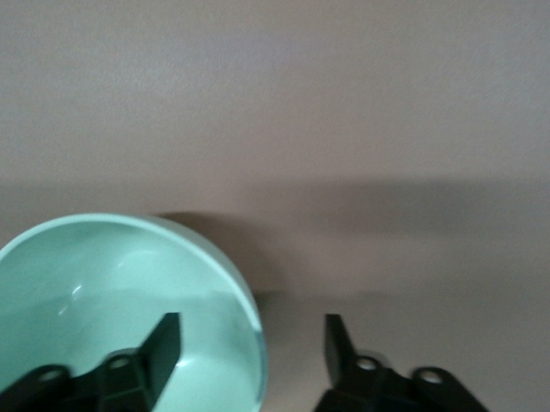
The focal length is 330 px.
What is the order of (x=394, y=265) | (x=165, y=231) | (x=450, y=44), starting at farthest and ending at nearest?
(x=394, y=265)
(x=450, y=44)
(x=165, y=231)

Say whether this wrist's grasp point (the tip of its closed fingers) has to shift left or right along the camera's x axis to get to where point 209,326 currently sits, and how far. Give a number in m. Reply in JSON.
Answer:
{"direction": "left", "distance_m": 0.029}

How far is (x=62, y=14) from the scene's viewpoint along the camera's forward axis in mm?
170

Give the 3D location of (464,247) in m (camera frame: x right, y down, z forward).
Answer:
(0.104, 0.022, 0.184)

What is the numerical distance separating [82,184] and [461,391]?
0.201m

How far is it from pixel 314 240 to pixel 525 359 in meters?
0.145

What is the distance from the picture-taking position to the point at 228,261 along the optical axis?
6.26 inches

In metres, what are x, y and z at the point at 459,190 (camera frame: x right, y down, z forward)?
(0.098, -0.009, 0.178)

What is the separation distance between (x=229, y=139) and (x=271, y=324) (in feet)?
0.367

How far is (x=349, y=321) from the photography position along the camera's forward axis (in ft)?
0.646

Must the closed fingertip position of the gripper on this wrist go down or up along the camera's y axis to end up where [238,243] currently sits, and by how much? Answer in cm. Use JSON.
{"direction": "up", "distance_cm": 3.9}

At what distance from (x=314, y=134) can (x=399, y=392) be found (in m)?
0.122

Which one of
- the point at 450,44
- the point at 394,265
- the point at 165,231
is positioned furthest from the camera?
the point at 394,265

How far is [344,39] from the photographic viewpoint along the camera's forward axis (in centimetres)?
16.5

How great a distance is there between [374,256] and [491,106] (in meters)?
0.098

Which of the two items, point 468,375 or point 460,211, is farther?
point 468,375

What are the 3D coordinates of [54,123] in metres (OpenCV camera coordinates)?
(-0.123, -0.047, 0.182)

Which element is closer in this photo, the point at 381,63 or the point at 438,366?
the point at 381,63

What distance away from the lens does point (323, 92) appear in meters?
0.171

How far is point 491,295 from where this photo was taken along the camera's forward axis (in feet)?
0.619

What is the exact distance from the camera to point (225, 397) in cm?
17.7

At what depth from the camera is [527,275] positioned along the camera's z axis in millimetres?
185

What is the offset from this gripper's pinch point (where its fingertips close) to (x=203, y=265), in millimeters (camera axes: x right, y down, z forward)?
(-31, -27, 23)

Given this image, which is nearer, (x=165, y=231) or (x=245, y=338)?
(x=165, y=231)

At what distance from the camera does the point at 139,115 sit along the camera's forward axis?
179mm

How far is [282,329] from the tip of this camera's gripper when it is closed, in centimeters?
4.2

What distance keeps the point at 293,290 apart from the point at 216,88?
0.120m
